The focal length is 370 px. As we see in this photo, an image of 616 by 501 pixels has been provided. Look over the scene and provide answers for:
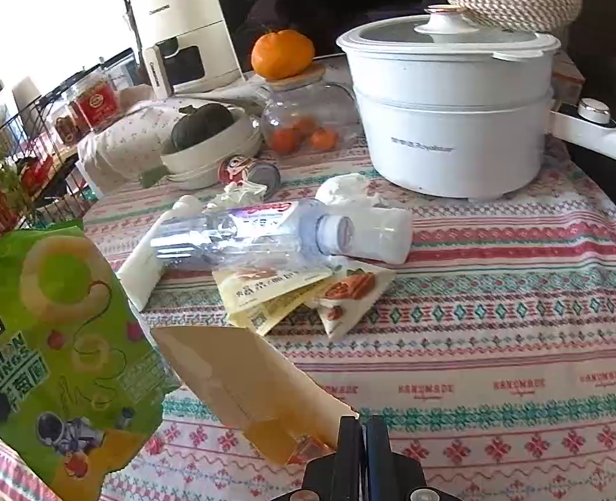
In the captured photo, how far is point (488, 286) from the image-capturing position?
288mm

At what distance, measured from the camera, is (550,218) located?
1.069 feet

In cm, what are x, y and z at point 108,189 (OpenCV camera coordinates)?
(-47.6, -16.6, 77.9)

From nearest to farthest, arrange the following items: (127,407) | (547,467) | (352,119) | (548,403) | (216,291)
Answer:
(547,467)
(548,403)
(127,407)
(216,291)
(352,119)

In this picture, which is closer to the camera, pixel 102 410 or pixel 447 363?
pixel 102 410

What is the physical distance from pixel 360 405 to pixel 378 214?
0.162 m

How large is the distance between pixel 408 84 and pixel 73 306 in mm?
311

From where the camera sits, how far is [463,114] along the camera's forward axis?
29.3 centimetres

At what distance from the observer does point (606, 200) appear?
0.327 meters

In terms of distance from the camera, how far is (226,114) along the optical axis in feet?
1.777

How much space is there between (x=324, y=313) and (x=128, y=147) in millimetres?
651

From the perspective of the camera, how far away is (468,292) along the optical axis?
289mm

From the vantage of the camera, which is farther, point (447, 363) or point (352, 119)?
point (352, 119)

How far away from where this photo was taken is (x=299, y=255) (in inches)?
11.46

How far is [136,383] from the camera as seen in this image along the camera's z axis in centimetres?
23.2

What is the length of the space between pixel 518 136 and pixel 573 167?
158 millimetres

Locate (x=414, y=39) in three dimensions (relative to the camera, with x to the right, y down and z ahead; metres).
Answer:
(0.096, -0.224, 0.323)

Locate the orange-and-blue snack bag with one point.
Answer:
(253, 384)
